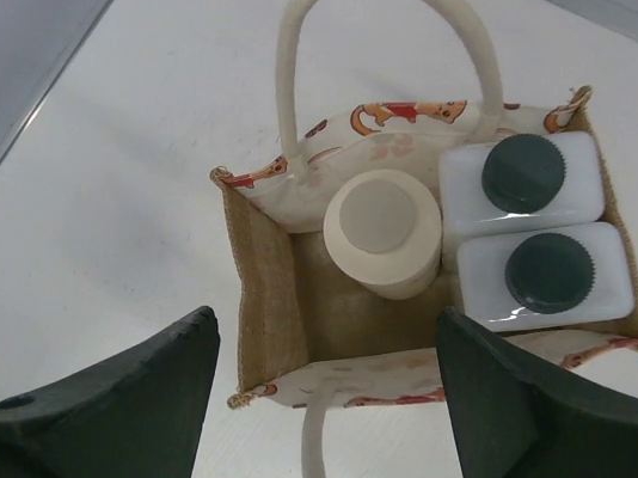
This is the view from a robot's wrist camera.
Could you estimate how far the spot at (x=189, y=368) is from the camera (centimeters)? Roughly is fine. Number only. 12
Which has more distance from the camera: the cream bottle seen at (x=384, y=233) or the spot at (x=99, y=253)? spot at (x=99, y=253)
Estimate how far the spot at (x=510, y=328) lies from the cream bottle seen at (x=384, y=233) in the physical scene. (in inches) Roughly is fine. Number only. 3
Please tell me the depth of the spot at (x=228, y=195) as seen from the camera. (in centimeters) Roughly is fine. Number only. 27
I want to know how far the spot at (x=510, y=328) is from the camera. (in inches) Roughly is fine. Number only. 8
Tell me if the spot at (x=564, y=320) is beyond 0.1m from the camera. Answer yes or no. Yes
